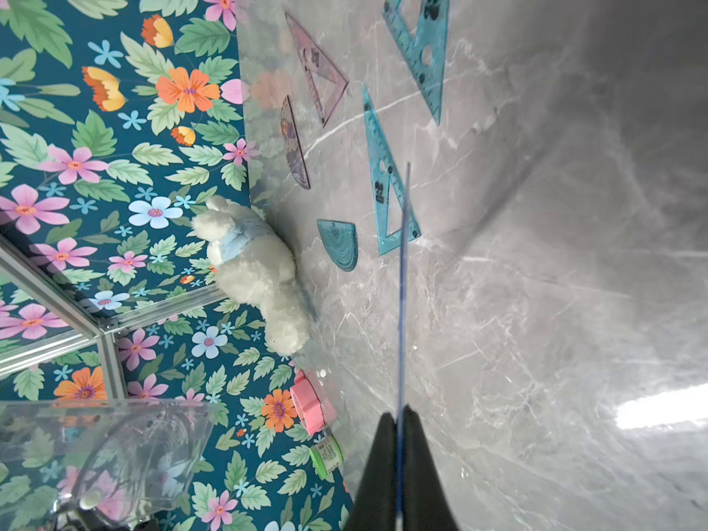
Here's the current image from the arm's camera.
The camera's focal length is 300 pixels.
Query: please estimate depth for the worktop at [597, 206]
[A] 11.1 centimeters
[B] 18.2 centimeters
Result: [A] 11.1 centimeters
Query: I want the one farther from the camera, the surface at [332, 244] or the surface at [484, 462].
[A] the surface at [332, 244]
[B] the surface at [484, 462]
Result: [A] the surface at [332, 244]
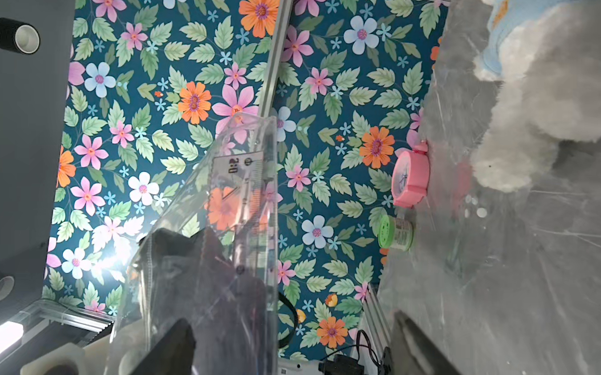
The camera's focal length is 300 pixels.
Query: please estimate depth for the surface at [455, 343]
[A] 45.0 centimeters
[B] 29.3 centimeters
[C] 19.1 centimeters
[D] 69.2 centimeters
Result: [A] 45.0 centimeters
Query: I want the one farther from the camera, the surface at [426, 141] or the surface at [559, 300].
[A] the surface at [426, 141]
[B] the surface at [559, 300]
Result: [A] the surface at [426, 141]
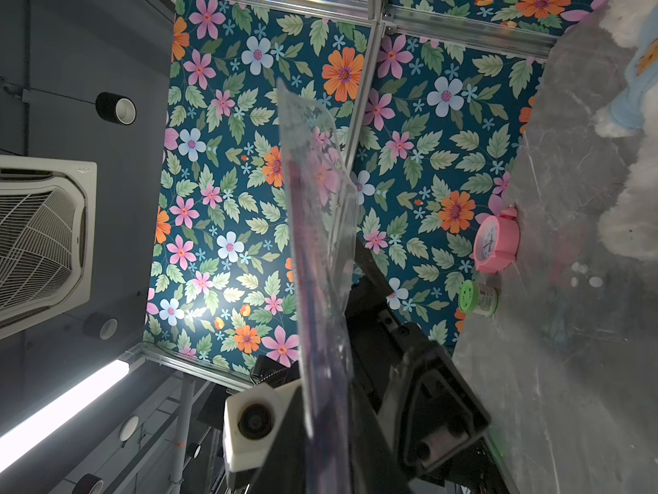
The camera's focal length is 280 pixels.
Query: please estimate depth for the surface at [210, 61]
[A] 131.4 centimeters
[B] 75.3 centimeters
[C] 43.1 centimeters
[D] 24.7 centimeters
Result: [B] 75.3 centimeters
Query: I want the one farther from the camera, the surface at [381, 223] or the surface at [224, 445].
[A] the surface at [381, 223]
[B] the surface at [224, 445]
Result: [A] the surface at [381, 223]
